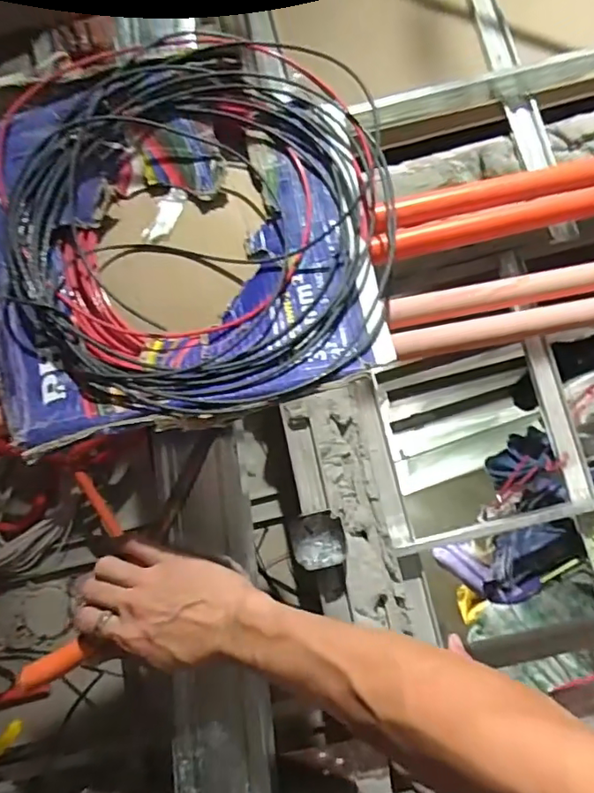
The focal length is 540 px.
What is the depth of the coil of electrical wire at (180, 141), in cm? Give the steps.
Endpoints: (5, 227), (395, 227)
Physical size: about 32.3 cm
Size in the image = 395 - 5 = 390 px
Distance from the camera = focal length * physical size / size in the image = 540 * 32.3 / 390 = 44.7 cm
